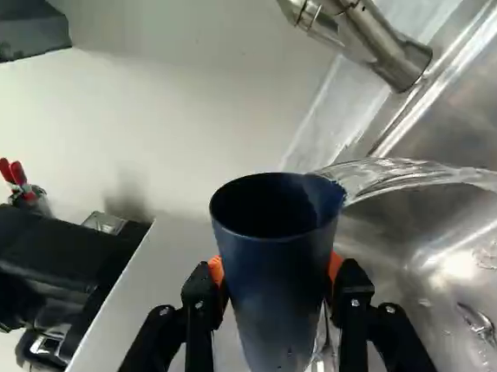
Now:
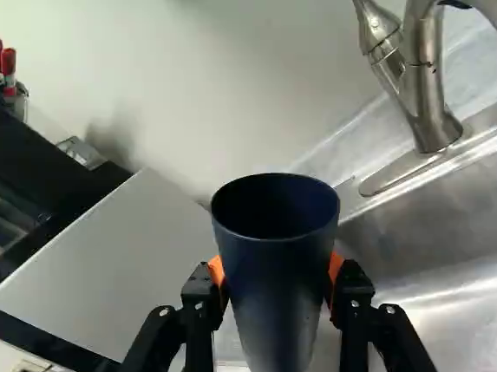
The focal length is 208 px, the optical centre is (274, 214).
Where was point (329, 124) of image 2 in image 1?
[300, 106]
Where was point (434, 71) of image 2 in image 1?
[363, 9]
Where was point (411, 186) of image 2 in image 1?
[402, 132]
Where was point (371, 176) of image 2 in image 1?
[361, 138]
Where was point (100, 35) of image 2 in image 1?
[78, 119]
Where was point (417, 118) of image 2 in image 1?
[377, 62]
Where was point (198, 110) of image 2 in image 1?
[181, 147]
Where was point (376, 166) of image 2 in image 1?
[363, 125]
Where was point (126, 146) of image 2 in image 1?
[139, 203]
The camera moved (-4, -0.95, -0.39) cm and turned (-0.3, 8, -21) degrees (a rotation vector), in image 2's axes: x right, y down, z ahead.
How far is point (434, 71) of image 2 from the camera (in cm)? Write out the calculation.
Match in image 1: (363, 9)
Lens distortion: too large to triangulate
Depth by eye ≈ 19.8 cm
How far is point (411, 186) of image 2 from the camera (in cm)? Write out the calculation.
Match in image 1: (402, 132)
Lens distortion: small
Without the rotation = (402, 132) rotated by (0.3, -8, 21) degrees = (384, 180)
Shift in x = 384 - 411 = -27 px
Pixels from centre = 384 - 274 = 110 px
Depth = (focal length · move right - pixels from centre · move ahead) / shift = (208 · (-4) - 110 · (-0.39)) / (-27) = (-832 - (-42.9)) / (-27) = -789.1 / (-27) = 29.2 cm
